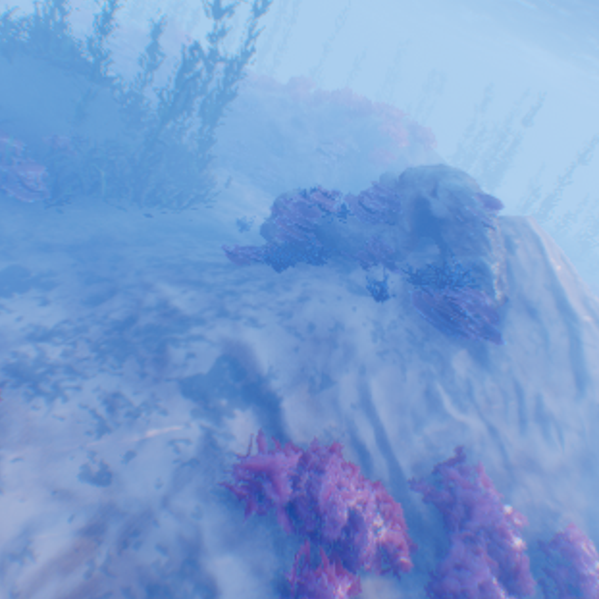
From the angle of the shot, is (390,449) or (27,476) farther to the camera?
(390,449)

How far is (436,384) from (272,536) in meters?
4.13

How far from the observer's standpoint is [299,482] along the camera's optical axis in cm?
845

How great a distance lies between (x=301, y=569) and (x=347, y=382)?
11.0 ft

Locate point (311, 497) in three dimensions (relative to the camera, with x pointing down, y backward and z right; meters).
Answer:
(2.57, -8.48, 0.18)

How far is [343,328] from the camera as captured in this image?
1102 centimetres

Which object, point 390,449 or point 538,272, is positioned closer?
point 390,449

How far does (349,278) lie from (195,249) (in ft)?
14.7

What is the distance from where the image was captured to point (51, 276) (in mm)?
12863

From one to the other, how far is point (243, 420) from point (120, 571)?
2668 mm

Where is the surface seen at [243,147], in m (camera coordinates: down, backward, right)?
(-6.13, -24.19, -2.19)

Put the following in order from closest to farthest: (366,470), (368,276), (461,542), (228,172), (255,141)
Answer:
(461,542) → (366,470) → (368,276) → (228,172) → (255,141)

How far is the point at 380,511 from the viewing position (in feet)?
29.3

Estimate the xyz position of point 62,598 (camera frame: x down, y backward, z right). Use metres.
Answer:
(3.15, -7.15, -2.51)

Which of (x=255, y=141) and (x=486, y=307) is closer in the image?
(x=486, y=307)

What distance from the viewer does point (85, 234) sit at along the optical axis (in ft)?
47.7

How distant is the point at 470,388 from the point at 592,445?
8.41 feet

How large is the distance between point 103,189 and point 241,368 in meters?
8.06

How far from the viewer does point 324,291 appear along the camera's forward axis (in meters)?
11.7

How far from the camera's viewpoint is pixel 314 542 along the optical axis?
829 cm

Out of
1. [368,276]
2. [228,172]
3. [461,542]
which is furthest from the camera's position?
[228,172]

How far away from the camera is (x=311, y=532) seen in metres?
8.25

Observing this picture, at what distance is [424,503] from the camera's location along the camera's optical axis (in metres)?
9.58
